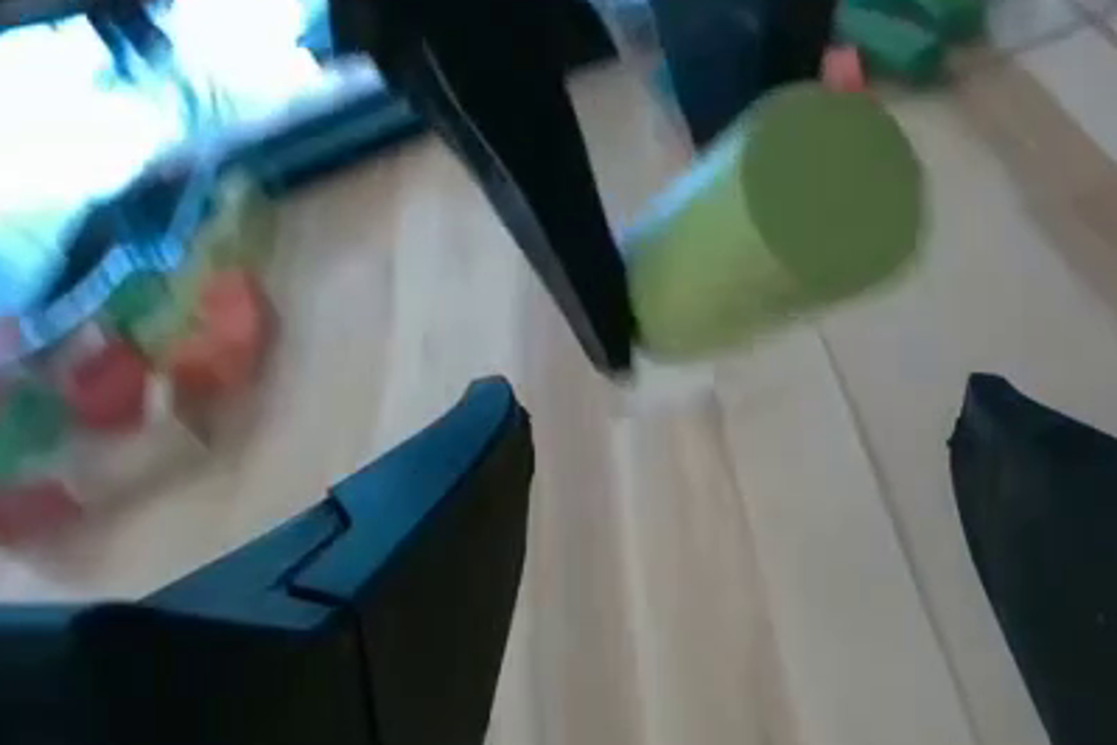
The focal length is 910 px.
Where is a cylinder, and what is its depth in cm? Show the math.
Location: (785, 222)
Edges: (727, 128), (806, 314)
Span in pixels = √((806 − 727)² + (314 − 128)²) = 202 px
True span ≈ 2.7 cm
Distance from the camera = focal length × true span ÷ span in pixels = 910 × 2.7 ÷ 202 = 12.2 cm
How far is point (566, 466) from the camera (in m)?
0.345
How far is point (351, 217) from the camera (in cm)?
55.2
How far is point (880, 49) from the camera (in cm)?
44.6
